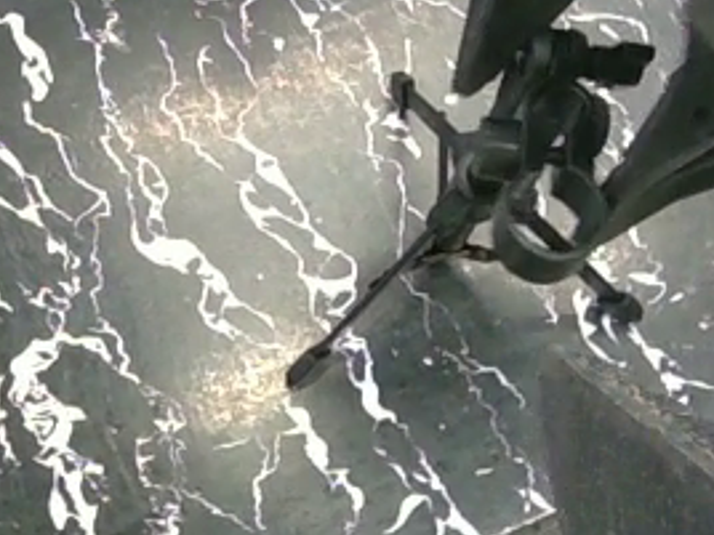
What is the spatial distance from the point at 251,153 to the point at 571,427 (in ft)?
1.26

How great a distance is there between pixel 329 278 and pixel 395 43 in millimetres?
129

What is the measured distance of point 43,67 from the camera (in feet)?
1.68

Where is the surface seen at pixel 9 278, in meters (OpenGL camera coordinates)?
(-0.163, -0.005, -0.477)

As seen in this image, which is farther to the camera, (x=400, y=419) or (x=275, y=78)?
(x=275, y=78)

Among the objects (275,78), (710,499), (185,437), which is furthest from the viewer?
(275,78)

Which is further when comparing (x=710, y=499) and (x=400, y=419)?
(x=400, y=419)

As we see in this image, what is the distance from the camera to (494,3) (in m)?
0.30

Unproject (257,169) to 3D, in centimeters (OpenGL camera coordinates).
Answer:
(-4.9, 4.8, -50.4)

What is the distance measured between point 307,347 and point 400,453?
0.207ft

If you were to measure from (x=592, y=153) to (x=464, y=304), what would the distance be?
0.17 meters

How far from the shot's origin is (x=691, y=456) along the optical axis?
0.343 feet

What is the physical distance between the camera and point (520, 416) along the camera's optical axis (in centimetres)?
48.0

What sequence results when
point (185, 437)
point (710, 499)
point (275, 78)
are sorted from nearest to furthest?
point (710, 499) < point (185, 437) < point (275, 78)

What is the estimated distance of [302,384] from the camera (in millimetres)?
475

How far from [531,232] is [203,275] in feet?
0.64

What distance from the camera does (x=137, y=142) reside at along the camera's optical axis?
0.50m

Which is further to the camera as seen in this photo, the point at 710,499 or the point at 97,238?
the point at 97,238

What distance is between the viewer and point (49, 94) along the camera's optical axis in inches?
19.94

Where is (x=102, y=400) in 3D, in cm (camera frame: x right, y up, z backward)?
(-11.5, -6.0, -46.4)

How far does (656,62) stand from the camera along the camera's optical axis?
21.25 inches

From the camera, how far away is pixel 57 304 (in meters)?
0.47

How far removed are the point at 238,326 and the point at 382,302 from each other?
0.07 meters
